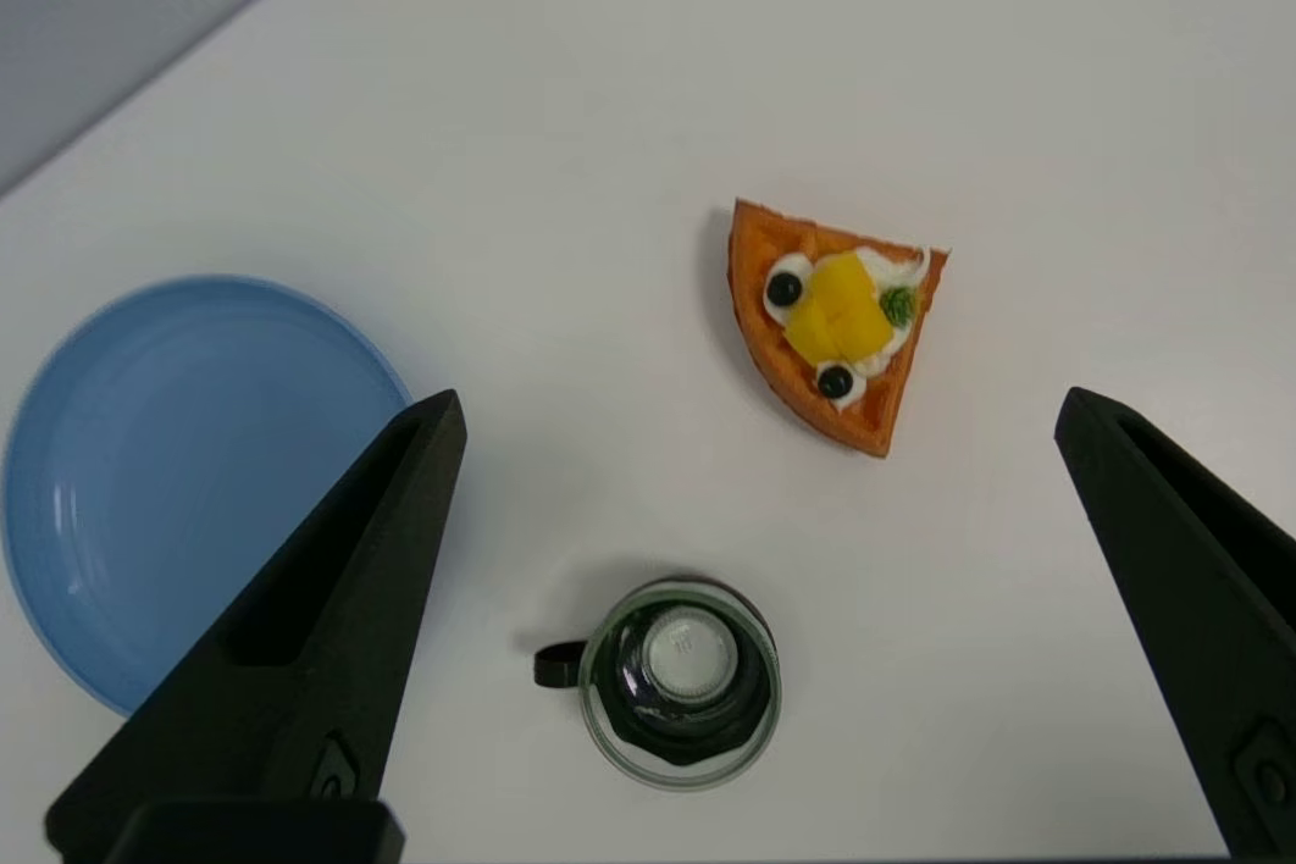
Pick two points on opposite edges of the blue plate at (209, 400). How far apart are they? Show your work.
Real size ≈ 18.8 cm
Edge pixels: (25, 610), (304, 296)
Apparent size = √((304 − 25)² + (610 − 296)²) = 420 px
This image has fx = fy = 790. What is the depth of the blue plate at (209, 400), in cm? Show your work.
Depth = focal length × real size ÷ apparent size = 790 × 18.8 ÷ 420 = 35.4 cm
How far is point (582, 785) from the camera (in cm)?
35.1
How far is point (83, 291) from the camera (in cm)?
37.5
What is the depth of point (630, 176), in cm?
35.0
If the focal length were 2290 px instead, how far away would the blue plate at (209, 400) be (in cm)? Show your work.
Depth = focal length × real size ÷ apparent size = 2290 × 18.8 ÷ 420 = 102.5 cm
